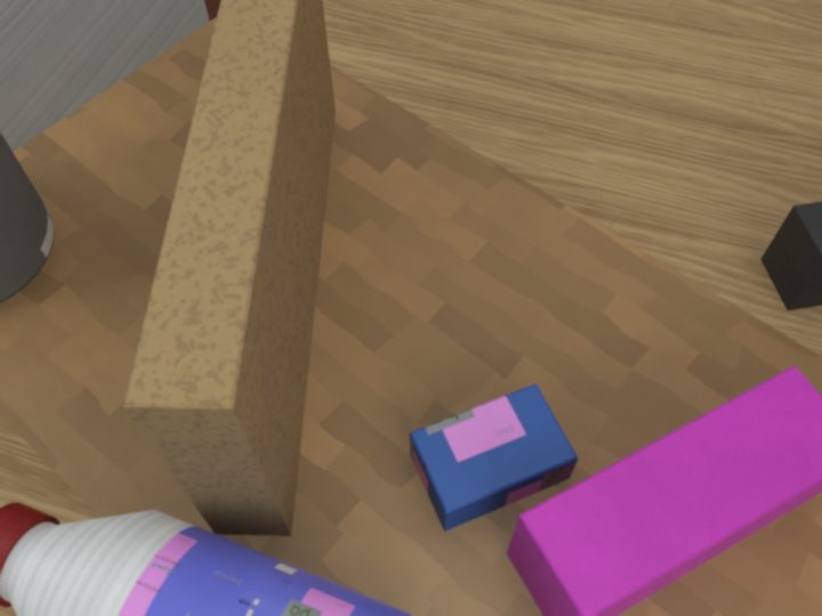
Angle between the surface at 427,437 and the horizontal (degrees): 0
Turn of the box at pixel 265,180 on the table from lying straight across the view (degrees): 89
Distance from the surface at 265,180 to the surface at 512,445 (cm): 12.7
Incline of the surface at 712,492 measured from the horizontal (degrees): 0
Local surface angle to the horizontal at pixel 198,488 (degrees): 90
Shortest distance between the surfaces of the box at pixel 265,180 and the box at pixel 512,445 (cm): 4.2
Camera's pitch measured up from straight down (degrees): 33
